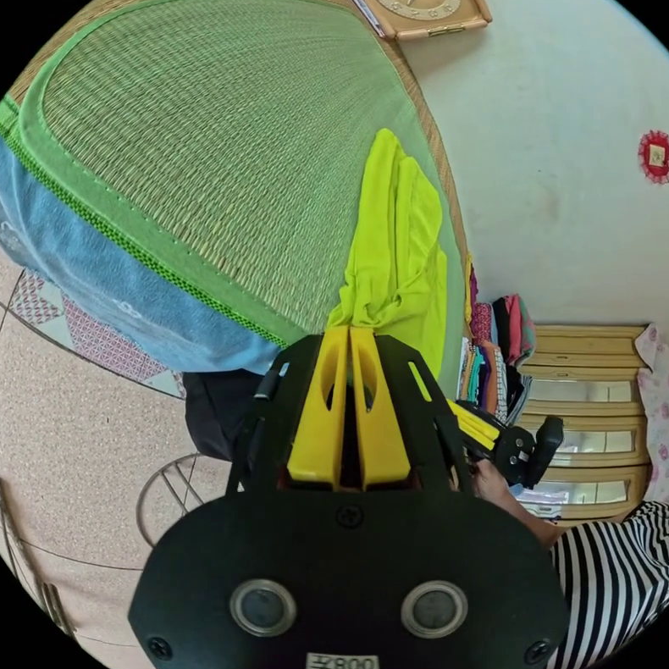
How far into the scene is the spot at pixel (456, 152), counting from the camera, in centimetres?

79 centimetres

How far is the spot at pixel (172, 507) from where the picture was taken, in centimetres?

56 centimetres

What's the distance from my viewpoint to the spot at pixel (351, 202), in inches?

10 inches

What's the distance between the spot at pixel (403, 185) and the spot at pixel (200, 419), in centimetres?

47 centimetres

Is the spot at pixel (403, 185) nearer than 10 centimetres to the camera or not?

No

